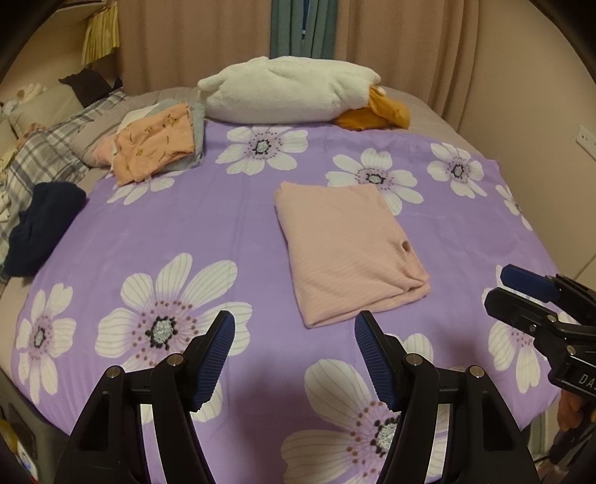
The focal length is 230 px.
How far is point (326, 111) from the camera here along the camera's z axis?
0.518 m

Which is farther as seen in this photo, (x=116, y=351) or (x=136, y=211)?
(x=136, y=211)

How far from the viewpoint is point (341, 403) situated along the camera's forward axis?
0.209m

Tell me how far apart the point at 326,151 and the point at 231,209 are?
0.308 meters

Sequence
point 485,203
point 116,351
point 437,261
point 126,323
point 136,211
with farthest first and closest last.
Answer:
1. point 485,203
2. point 136,211
3. point 437,261
4. point 126,323
5. point 116,351

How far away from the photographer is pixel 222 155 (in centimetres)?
56.2

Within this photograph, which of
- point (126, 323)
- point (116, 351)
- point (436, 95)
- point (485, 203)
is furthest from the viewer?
point (436, 95)

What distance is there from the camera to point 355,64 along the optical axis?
482mm

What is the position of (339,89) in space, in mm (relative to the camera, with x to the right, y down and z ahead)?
(108, -424, 470)

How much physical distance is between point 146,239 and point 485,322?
0.600 m

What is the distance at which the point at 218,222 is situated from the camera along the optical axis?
389 millimetres

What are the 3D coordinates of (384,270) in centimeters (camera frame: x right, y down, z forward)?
(11.5, 2.0, 28.8)

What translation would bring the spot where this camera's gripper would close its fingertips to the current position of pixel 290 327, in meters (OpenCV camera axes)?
(-0.008, 0.052, 0.138)

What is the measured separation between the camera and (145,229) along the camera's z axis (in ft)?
1.236

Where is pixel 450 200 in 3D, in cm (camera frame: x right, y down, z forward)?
(38.7, -13.9, 47.3)

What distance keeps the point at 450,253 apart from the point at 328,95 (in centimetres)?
47.2

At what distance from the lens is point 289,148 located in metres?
0.558

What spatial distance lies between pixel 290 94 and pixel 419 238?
1.484 ft

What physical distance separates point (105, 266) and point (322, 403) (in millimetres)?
413

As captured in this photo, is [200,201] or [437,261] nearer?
[437,261]

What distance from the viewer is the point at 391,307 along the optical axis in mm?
284

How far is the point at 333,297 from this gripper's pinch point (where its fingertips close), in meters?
0.145

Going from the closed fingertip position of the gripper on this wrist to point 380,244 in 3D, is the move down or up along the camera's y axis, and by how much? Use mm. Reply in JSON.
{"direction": "up", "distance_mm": 51}

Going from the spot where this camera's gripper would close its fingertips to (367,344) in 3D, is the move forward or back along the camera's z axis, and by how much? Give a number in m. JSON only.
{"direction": "back", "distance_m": 0.034}

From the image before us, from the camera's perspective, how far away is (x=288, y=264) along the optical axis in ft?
1.092

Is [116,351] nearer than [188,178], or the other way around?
[116,351]

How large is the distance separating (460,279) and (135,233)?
23.55 inches
